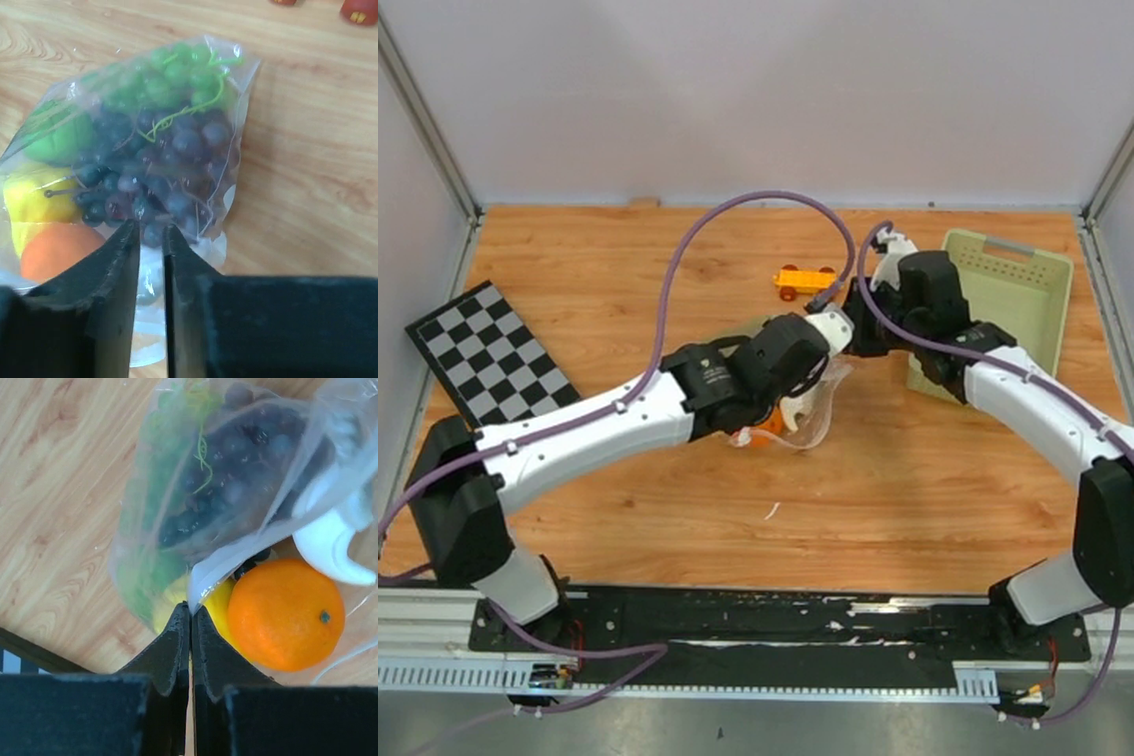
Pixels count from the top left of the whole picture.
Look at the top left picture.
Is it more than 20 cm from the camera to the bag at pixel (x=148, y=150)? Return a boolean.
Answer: True
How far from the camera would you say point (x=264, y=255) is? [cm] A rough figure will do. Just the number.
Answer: 28
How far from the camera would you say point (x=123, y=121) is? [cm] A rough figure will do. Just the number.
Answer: 28
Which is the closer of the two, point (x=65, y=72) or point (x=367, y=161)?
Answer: point (x=367, y=161)
